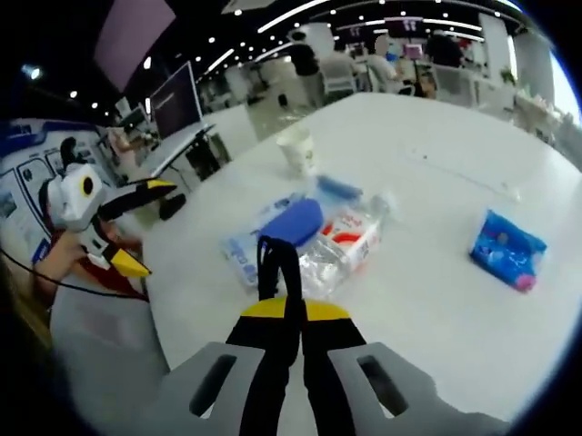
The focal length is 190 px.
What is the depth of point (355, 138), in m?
0.45
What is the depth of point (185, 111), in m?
0.51
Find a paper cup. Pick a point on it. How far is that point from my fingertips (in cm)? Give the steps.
Where the fingertips would meet: at (310, 293), depth ≈ 12.8 cm
Paper cup: at (296, 141), depth ≈ 37.6 cm
Ahead = object depth - fingertip depth = 37.6 - 12.8 = 24.8 cm
Right of the fingertips ≈ -0.8 cm
Down from the fingertips ≈ -20.6 cm
Straight-line distance = sqrt(ahead^2 + right^2 + down^2) = sqrt(24.8^2 + (-0.8)^2 + (-20.6)^2) = 32.2 cm
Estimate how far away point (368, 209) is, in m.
0.23
